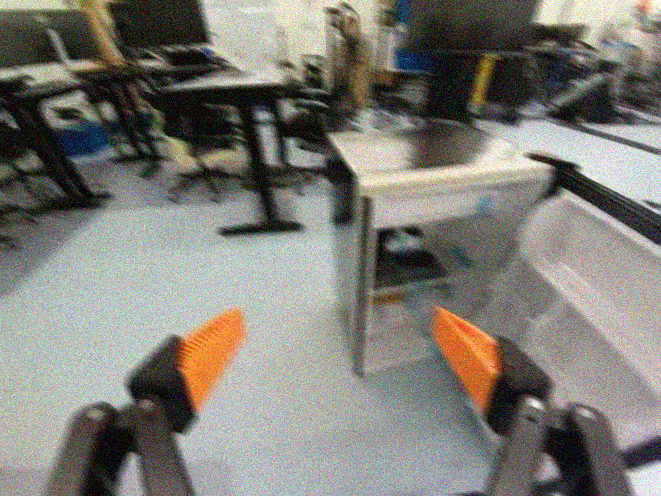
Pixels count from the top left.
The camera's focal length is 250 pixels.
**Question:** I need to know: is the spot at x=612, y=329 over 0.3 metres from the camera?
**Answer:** Yes.

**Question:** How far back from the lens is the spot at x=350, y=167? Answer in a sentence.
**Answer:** In this image, the depth of the spot at x=350, y=167 is roughly 0.55 metres.

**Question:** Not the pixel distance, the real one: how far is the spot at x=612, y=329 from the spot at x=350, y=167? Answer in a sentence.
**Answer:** The distance separating the spot at x=612, y=329 and the spot at x=350, y=167 is roughly 0.57 metres.

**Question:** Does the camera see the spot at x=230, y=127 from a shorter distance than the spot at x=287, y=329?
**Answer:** No.

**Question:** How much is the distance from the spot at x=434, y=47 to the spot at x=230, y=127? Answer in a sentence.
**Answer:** The spot at x=434, y=47 and the spot at x=230, y=127 sit about 3.32 metres from each other.

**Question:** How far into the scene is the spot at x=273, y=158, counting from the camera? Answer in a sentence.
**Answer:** Relative to the camera, the spot at x=273, y=158 sits at a depth of 2.99 metres.

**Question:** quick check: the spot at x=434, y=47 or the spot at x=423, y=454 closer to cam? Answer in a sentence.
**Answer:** Looking at the spot at x=434, y=47 and the spot at x=423, y=454, the camera sits closer to the spot at x=423, y=454.

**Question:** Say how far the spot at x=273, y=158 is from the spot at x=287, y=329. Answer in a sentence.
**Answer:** The distance of the spot at x=273, y=158 from the spot at x=287, y=329 is about 2.48 metres.

